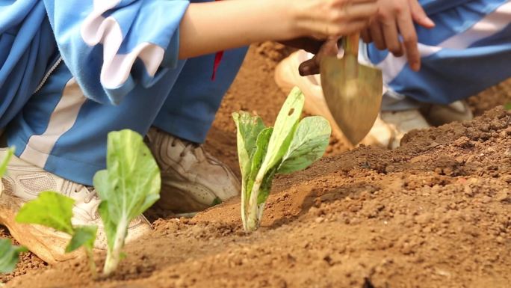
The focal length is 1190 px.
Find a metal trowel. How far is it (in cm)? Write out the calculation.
Pixel: (352, 91)
Edge pixels: (343, 37), (359, 141)
Size in pixels = sqrt((359 - 343)^2 + (141 - 37)^2) = 105 px
Actual size: about 13.9 cm
Distance from the camera = focal length * actual size / size in pixels = 1190 * 13.9 / 105 = 157.5 cm
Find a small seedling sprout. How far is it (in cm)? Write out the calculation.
Pixel: (125, 189)
Edge pixels: (108, 274), (134, 132)
Size in pixels = sqrt((134 - 108)^2 + (274 - 132)^2) = 144 px
Actual size: about 16.1 cm
Distance from the camera = focal length * actual size / size in pixels = 1190 * 16.1 / 144 = 133.0 cm
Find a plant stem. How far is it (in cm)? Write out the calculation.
Pixel: (254, 206)
Edge pixels: (249, 231), (259, 170)
Size in pixels = sqrt((259 - 249)^2 + (231 - 170)^2) = 62 px
Actual size: about 7.5 cm
Distance from the camera = focal length * actual size / size in pixels = 1190 * 7.5 / 62 = 144.0 cm
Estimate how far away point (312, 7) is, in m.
1.47
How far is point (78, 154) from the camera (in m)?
1.70
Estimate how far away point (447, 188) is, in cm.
149.4
